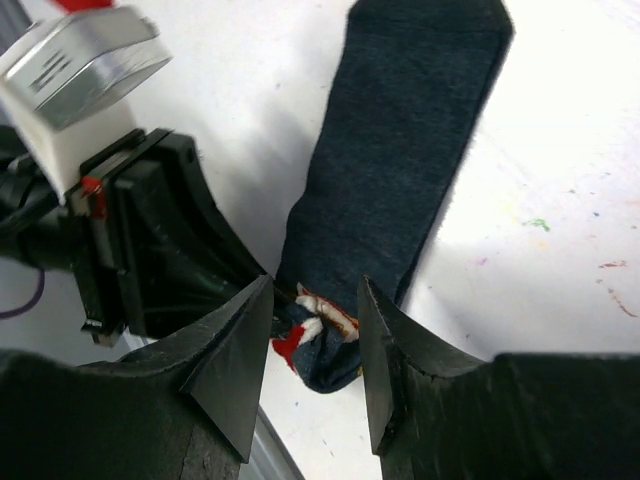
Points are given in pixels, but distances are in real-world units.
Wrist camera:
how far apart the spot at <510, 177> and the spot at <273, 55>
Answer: approx 0.158 meters
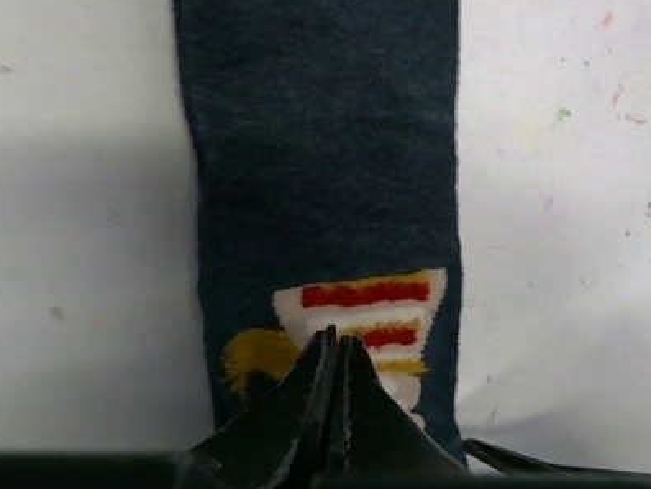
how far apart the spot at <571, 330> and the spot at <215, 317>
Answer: approx 0.146 meters
